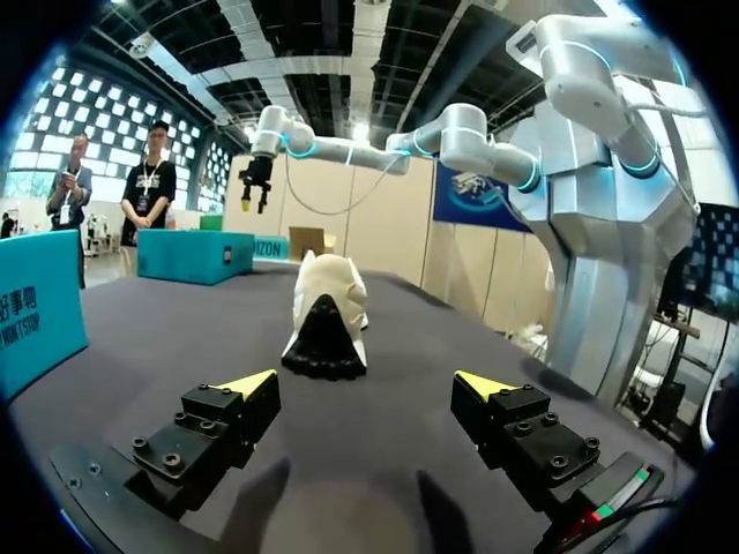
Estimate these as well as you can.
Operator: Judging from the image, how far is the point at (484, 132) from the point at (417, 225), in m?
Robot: Somewhere around 1.879 m.
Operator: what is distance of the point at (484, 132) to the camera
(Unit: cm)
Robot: Close to 48.3 cm.
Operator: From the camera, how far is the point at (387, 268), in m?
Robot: Depth: 2.442 m.
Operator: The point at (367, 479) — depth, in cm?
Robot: 11.6 cm.
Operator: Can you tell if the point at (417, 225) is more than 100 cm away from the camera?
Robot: yes
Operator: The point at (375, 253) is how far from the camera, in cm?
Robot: 241.7 cm from the camera.
